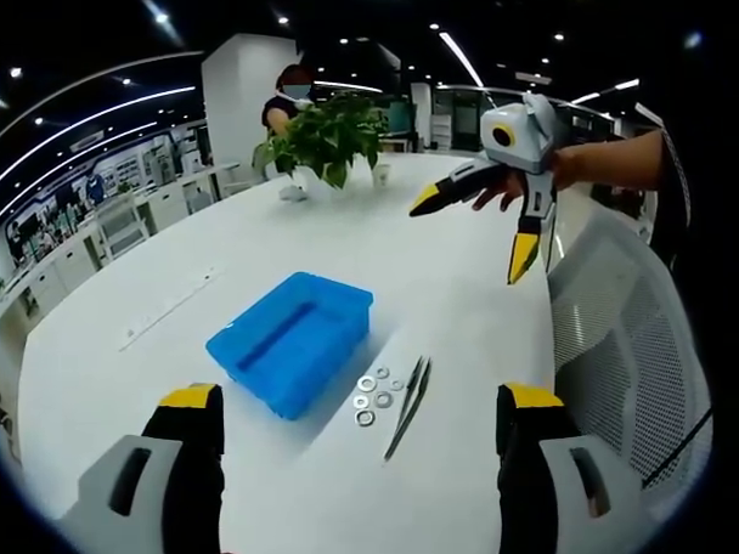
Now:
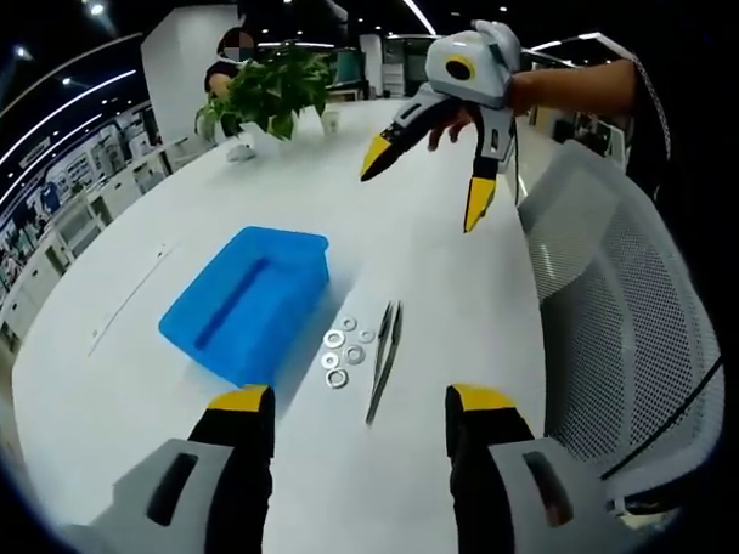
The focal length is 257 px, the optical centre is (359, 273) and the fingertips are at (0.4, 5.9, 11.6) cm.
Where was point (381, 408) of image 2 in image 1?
[400, 447]
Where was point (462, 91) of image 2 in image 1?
[507, 157]
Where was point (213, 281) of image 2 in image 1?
[262, 315]
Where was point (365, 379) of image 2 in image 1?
[390, 421]
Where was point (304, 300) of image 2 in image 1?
[344, 347]
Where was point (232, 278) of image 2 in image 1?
[279, 316]
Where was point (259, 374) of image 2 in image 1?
[295, 404]
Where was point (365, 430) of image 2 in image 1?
[383, 466]
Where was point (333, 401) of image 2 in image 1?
[359, 437]
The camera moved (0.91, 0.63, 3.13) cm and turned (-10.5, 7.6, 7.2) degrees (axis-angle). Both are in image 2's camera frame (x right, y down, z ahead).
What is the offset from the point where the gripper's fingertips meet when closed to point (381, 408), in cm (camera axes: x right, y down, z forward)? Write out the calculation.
In image 1: (400, 447)
Lens distortion: too large to triangulate
Depth by eye ≈ 18.2 cm
Right of the camera ≈ 1.7 cm
Down from the camera ≈ 10.7 cm
Offset = (right, down, depth) - fingertips = (1.7, 10.7, 18.2) - (0.4, 5.9, 11.6) = (1.3, 4.8, 6.6) cm
Would the fingertips close on that exact spot? no
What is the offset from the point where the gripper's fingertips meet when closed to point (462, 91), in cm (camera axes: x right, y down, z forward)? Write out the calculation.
In image 1: (507, 157)
Lens distortion: too large to triangulate
Depth by eye ≈ 17.7 cm
Right of the camera ≈ 9.4 cm
Down from the camera ≈ -16.6 cm
Offset = (right, down, depth) - fingertips = (9.4, -16.6, 17.7) - (0.4, 5.9, 11.6) = (9.0, -22.5, 6.1) cm
Would the fingertips close on that exact spot? no
